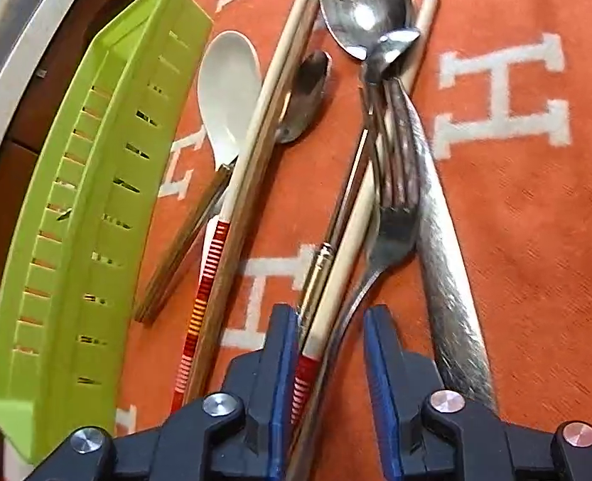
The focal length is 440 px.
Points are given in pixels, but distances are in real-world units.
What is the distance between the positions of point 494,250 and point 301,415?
7.8 centimetres

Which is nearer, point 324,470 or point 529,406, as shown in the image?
point 529,406

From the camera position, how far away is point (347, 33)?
165 mm

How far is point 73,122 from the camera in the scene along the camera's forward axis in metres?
0.30

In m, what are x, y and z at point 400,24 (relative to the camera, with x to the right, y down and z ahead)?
(0.041, -0.085, 0.154)

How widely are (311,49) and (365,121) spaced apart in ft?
0.20

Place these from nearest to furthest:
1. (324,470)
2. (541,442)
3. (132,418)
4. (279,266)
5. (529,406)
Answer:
(541,442)
(529,406)
(324,470)
(279,266)
(132,418)

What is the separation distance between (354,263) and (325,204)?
2.7 cm

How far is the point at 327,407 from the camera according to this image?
13.0cm

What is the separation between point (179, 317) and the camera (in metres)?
0.19

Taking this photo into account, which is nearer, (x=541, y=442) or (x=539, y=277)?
(x=541, y=442)

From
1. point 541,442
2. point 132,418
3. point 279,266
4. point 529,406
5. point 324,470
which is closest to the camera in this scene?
point 541,442

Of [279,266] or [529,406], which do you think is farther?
[279,266]

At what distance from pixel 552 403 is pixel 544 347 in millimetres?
15

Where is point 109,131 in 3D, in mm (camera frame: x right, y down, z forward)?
(-98, -55, 207)

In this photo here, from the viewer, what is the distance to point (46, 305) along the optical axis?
269mm

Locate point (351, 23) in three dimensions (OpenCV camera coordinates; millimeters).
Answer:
(22, -90, 164)

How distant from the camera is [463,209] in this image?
12.2 cm

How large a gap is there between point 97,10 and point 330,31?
51.6cm

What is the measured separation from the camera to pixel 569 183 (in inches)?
4.06

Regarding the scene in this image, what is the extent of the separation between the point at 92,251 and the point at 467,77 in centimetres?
18.2

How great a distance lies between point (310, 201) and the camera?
16.2 cm

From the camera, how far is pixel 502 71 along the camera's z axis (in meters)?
0.13
